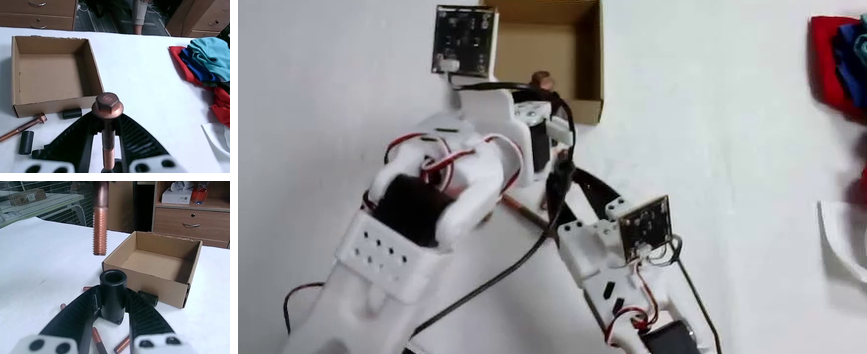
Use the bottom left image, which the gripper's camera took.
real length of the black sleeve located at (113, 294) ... 2 inches
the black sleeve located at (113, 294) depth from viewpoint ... 5 inches
